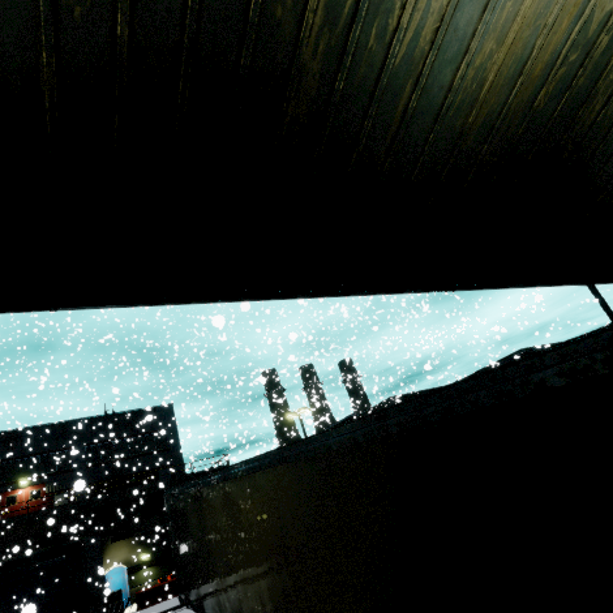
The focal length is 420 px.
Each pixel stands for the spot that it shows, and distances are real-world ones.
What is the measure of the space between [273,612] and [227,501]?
6.23 feet

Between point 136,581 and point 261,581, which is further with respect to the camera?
point 136,581

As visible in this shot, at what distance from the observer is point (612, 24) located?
5.22 metres

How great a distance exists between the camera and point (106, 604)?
23.4m

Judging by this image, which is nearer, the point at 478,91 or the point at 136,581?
the point at 478,91

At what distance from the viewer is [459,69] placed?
15.0 ft

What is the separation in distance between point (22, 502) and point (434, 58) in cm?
3903

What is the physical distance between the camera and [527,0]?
14.7ft

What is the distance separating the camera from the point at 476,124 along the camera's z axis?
5160 millimetres

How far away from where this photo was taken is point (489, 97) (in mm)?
5001

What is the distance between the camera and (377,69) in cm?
413

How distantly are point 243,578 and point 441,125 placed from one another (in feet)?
24.1

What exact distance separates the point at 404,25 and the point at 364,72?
0.52 m

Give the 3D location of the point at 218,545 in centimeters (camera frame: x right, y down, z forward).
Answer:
(-173, 463, 778)

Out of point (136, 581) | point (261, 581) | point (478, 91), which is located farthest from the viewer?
point (136, 581)

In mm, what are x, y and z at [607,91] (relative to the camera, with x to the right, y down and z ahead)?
(3938, -2818, 5909)

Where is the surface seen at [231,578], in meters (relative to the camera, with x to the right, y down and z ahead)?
(-1.38, 4.91, 7.27)

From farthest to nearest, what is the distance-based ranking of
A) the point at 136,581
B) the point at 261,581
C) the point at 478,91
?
the point at 136,581, the point at 261,581, the point at 478,91

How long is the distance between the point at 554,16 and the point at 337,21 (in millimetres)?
2689

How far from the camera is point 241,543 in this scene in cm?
675

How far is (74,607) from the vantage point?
900 inches

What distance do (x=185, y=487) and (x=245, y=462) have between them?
3.93 meters

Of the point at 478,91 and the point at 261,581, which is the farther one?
the point at 261,581
